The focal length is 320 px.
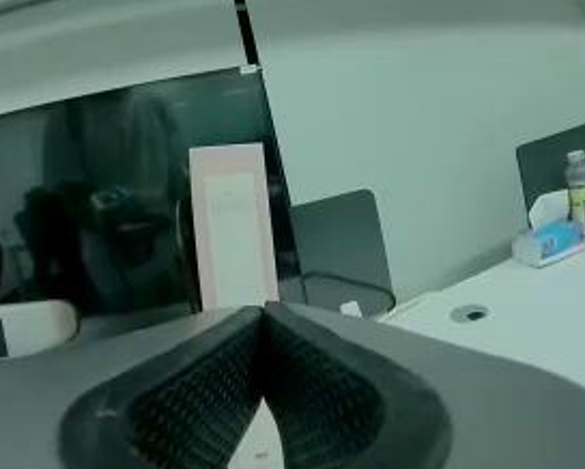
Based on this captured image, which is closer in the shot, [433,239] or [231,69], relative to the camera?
[231,69]

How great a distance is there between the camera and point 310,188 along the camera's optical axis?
855 mm

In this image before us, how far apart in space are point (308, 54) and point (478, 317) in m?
0.755

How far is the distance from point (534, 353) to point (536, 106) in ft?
3.442

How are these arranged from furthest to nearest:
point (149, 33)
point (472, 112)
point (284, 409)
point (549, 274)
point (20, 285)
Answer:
point (472, 112), point (149, 33), point (549, 274), point (20, 285), point (284, 409)

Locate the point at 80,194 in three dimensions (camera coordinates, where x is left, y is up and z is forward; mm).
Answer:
(262, 38, 357)

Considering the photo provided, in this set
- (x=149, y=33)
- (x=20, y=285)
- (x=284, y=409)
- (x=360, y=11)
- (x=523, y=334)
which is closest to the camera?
(x=284, y=409)

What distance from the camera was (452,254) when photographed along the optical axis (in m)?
0.958

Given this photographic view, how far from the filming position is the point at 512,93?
0.979 metres

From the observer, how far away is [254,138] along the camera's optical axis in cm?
39.7

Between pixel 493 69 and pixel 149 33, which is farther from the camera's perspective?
pixel 493 69

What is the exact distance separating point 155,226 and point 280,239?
0.520 ft

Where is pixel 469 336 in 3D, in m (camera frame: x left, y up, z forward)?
(-0.274, -0.169, 0.493)

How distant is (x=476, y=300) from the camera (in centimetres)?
59.7

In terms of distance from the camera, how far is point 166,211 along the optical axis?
0.384 metres

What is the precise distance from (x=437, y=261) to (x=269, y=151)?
73.3 centimetres

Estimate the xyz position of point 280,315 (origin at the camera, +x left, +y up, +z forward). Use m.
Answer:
(0.004, -0.027, 0.111)

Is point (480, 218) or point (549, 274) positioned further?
point (480, 218)

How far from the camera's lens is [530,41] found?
995 mm

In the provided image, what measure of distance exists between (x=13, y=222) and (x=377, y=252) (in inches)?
22.70

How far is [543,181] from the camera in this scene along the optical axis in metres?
0.683

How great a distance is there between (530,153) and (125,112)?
84.8cm

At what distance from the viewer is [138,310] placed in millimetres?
391
